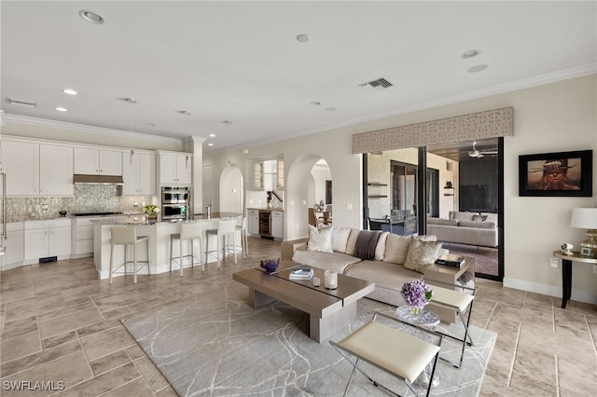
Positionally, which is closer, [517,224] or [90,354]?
[90,354]

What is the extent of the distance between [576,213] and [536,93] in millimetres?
1732

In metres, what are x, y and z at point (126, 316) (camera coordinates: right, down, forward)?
(-2.00, 1.37, 3.20)

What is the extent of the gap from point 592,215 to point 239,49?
435 cm

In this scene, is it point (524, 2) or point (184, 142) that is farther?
point (184, 142)

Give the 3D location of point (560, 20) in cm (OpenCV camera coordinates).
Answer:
(240, -163, 253)

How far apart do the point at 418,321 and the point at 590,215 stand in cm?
268

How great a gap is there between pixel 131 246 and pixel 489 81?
6.23m

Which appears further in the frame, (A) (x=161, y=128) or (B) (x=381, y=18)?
(A) (x=161, y=128)

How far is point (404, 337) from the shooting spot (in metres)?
1.89

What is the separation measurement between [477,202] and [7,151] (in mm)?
8709

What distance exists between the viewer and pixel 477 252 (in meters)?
5.76

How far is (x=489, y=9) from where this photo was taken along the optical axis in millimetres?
2359

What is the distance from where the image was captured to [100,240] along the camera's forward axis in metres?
4.63

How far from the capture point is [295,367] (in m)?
2.26

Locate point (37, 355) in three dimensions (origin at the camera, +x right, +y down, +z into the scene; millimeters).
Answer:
(-2311, 1393, 2438)

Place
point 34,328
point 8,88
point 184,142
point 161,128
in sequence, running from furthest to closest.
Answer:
point 184,142, point 161,128, point 8,88, point 34,328

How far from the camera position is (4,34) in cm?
264

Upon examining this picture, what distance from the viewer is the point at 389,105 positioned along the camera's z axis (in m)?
4.92

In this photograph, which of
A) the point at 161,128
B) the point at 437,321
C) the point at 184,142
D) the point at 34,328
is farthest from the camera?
the point at 184,142

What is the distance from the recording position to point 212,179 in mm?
9922

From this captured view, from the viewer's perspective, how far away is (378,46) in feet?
9.58

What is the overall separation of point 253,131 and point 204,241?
3.00m
